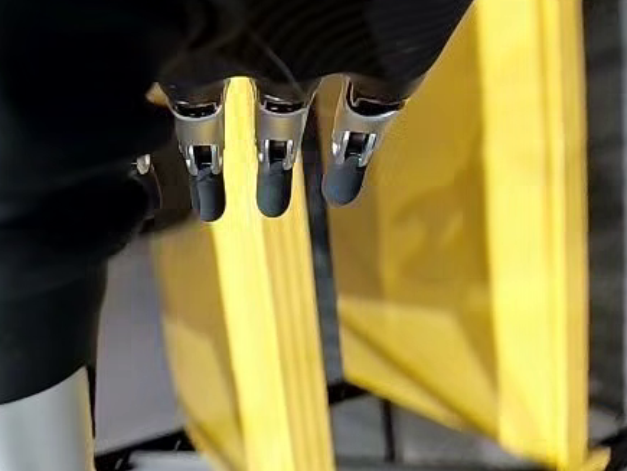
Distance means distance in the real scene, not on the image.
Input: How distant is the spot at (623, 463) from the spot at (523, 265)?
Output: 0.317 m.
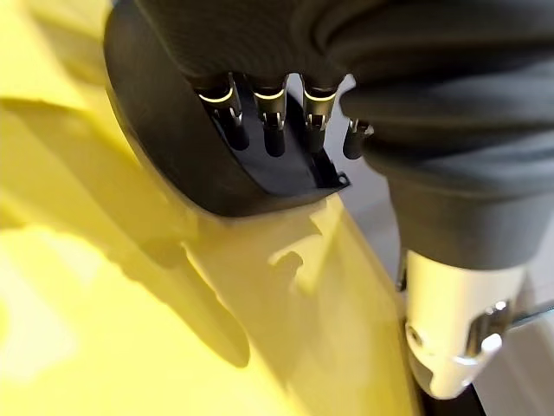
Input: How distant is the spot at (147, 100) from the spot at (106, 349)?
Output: 0.116 m.
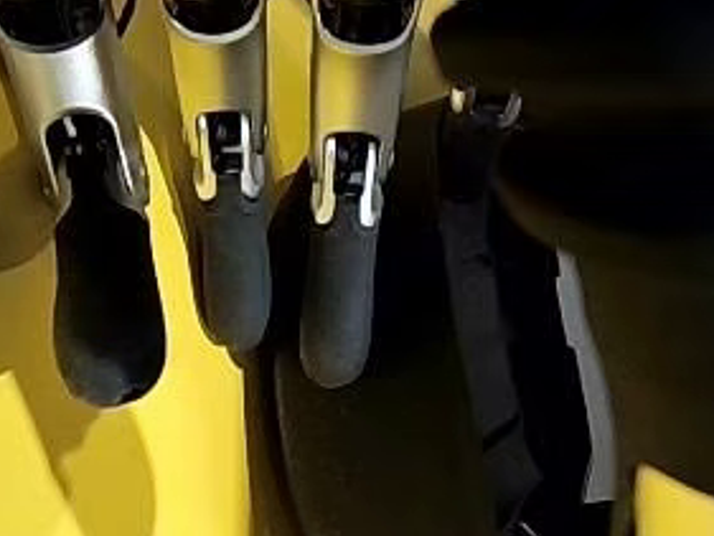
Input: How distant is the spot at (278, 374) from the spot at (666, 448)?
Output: 0.147 m.
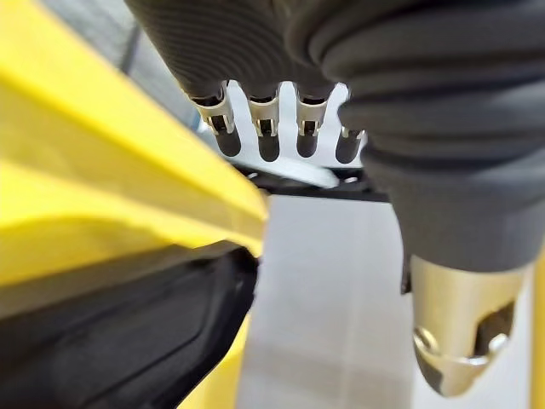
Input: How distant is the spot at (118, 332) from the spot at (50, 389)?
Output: 0.041 m.
